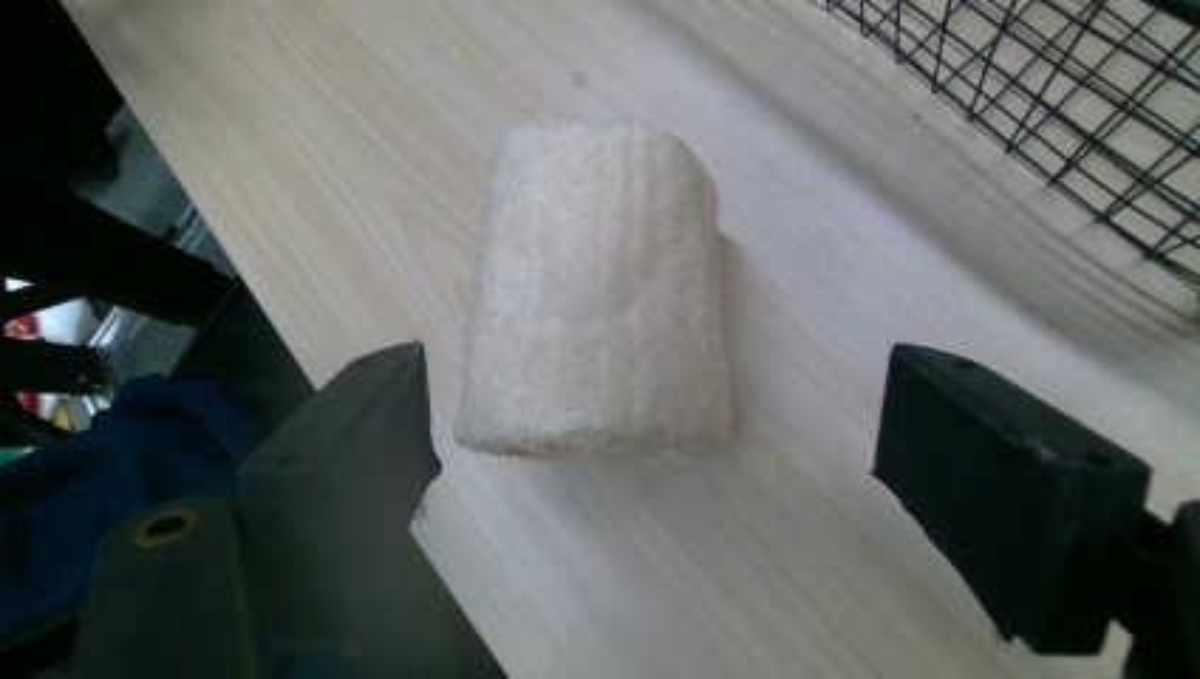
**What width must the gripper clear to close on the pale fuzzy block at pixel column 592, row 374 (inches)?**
2.3 in

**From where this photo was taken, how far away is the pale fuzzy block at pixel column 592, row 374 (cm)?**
12.6 cm

